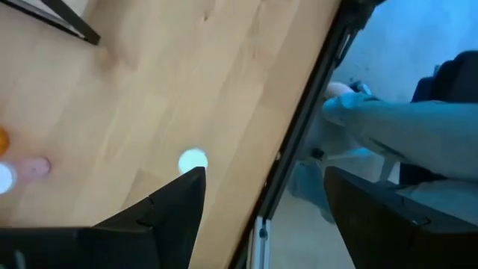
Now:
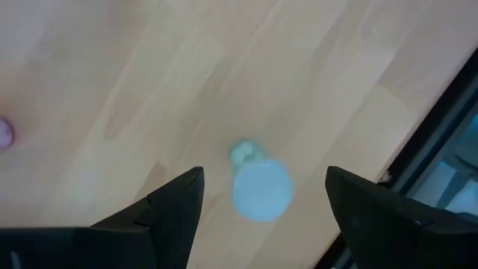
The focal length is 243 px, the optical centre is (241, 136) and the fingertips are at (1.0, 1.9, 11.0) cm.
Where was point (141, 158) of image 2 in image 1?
[129, 169]
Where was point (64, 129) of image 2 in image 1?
[80, 159]
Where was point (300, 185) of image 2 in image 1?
[225, 170]
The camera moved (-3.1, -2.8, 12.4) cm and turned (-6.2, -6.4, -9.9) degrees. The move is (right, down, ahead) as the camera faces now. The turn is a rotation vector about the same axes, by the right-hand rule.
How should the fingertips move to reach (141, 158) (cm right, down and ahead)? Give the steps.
Same point in image 1: (129, 169)
Lens distortion: small
Without the rotation = (129, 169) rotated by (6.2, 6.4, 9.9) degrees = (159, 125)
Disparity in y = 125 - 158 = -33 px
Pixels from centre = 125 - 136 = -11 px
Depth = (focal length * move down - pixels from centre * move ahead) / disparity = (243 * (-2.8) - (-11) * 12.4) / (-33) = (-680.4 - (-136.4)) / (-33) = -544 / (-33) = 16.5 cm
Right of the camera = (x - centre x) * depth / focal length = (141 - 241) * 16.5 / 243 = -6.8 cm
Down from the camera = (y - centre y) * depth / focal length = (158 - 136) * 16.5 / 243 = 1.5 cm
Offset = (right, down, depth) - fingertips = (-6.8, 1.5, 16.5) - (1.0, 1.9, 11.0) = (-7.8, -0.4, 5.5) cm
Between the fingers? no
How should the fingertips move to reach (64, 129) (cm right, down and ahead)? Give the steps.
Same point in image 1: (80, 159)
Lens distortion: small
Without the rotation = (80, 159) rotated by (6.2, 6.4, 9.9) degrees = (117, 108)
Disparity in x = 117 - 64 = 53 px
Pixels from centre = 117 - 241 = -124 px
Depth = (focal length * move right - pixels from centre * move ahead) / disparity = (243 * (-3.1) - (-124) * 12.4) / 53 = (-753.3 - (-1537.6)) / 53 = 784.3 / 53 = 14.8 cm
Right of the camera = (x - centre x) * depth / focal length = (64 - 241) * 14.8 / 243 = -10.8 cm
Down from the camera = (y - centre y) * depth / focal length = (129 - 136) * 14.8 / 243 = -0.4 cm
Offset = (right, down, depth) - fingertips = (-10.8, -0.4, 14.8) - (1.0, 1.9, 11.0) = (-11.8, -2.3, 3.8) cm
Between the fingers? no
